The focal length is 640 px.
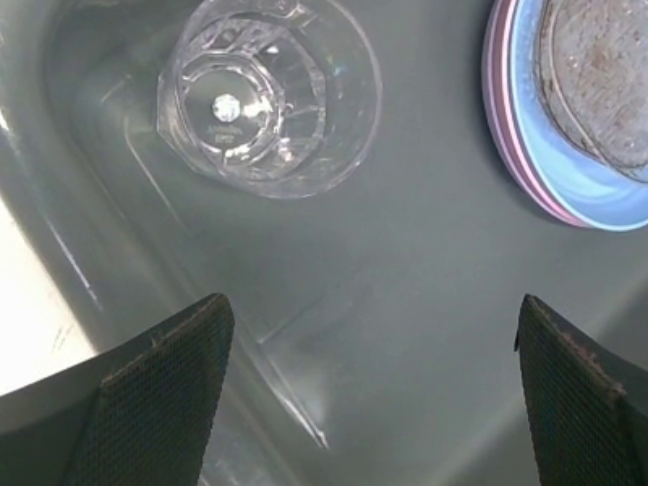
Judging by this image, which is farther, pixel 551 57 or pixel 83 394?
pixel 551 57

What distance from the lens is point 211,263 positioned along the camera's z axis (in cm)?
32.7

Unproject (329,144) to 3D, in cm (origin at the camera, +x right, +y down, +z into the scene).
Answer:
(0.3, -4.4, 28.5)

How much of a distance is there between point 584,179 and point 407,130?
0.118 m

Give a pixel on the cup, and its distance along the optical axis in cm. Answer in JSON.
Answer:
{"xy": [268, 107], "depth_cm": 32.6}

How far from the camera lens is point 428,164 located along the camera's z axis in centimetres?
37.7

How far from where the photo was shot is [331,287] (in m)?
0.358

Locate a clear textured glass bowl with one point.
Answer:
(634,59)

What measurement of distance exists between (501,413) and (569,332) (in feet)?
1.083

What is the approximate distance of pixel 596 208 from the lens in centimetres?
38.9

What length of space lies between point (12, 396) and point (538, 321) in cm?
9.4

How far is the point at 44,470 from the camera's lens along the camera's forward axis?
0.254 ft

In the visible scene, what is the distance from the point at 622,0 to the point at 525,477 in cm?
31.2

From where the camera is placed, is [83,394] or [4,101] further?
[4,101]

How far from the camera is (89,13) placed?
20.1 centimetres

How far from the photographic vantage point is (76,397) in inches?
3.56

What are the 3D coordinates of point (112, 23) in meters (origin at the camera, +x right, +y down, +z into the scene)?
(-0.084, -0.088, 0.263)

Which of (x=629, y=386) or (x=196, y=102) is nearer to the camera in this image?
(x=629, y=386)

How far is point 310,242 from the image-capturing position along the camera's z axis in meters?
0.350
